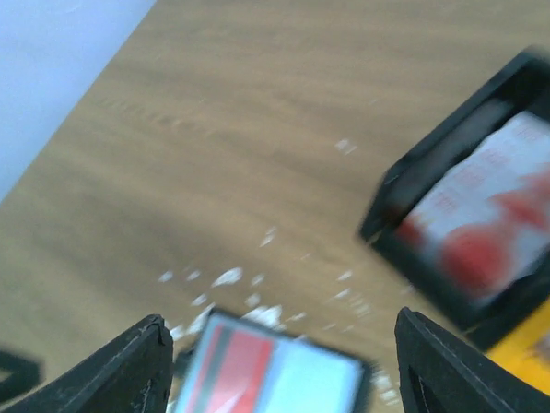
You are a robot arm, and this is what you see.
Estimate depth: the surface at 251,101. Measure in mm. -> 442
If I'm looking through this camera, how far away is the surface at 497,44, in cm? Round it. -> 35
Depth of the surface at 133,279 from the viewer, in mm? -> 390
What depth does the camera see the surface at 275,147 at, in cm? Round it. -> 40
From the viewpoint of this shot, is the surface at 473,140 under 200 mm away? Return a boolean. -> False
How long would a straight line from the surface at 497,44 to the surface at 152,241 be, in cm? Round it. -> 41
